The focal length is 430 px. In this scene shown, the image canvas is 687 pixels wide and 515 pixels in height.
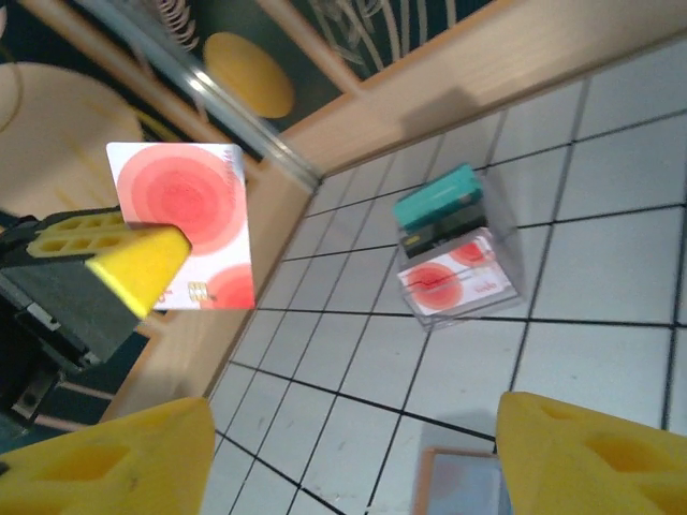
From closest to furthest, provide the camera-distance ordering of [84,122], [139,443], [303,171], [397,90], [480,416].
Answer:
[139,443] → [480,416] → [397,90] → [84,122] → [303,171]

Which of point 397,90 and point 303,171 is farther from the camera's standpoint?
point 303,171

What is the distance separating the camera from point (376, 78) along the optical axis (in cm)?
63.9

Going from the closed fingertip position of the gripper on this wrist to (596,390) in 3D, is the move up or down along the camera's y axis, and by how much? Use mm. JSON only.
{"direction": "down", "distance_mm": 52}

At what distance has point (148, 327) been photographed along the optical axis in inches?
28.40

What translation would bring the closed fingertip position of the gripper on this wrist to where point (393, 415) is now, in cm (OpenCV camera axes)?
(4.5, 11.0, 30.3)

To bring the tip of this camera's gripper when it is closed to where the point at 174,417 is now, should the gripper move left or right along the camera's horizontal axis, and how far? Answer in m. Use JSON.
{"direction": "left", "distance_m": 0.034}

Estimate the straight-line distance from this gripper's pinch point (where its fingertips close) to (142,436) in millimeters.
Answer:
42

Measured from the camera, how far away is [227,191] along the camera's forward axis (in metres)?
0.18

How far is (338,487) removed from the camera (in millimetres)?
394

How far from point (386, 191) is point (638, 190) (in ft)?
1.16

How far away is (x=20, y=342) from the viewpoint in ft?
0.60

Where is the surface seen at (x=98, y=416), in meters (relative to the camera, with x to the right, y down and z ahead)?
(-0.388, 0.245, 0.665)

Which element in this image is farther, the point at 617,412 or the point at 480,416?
the point at 480,416

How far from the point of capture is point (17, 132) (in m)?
0.63

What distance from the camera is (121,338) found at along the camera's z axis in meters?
0.19

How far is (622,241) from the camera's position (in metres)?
0.33

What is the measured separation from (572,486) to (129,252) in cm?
17.1

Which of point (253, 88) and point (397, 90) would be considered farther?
point (253, 88)

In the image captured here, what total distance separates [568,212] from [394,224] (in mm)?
238

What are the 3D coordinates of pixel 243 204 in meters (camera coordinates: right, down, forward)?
(-0.044, -0.025, 0.186)

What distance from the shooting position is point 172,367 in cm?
73.9

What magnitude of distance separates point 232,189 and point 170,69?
2.340 feet

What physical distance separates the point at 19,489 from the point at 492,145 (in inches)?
21.40

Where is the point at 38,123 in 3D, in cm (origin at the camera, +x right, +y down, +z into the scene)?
(-47.1, -21.3, 64.8)

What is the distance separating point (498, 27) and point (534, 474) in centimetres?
54.6

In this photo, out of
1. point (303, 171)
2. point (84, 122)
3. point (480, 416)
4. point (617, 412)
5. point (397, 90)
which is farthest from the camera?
point (303, 171)
